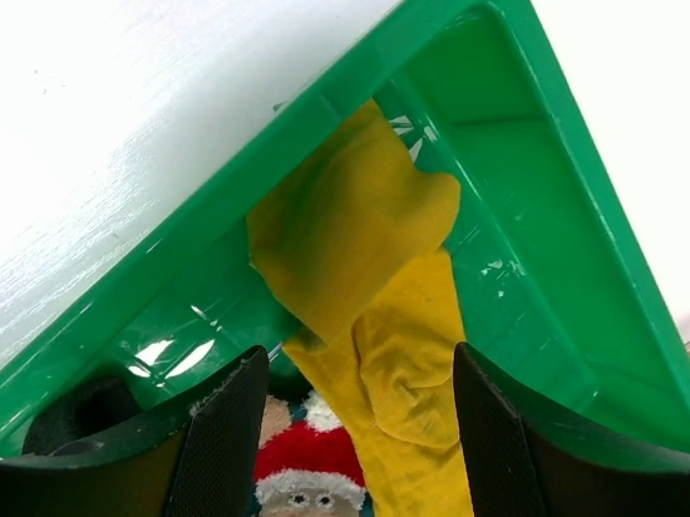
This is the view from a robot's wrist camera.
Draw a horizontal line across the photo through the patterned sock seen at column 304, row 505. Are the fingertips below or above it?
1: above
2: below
1: above

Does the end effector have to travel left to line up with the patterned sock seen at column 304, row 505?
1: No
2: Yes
2: Yes

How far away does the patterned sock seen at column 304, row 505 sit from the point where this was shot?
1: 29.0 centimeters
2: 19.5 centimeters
2: 19.5 centimeters

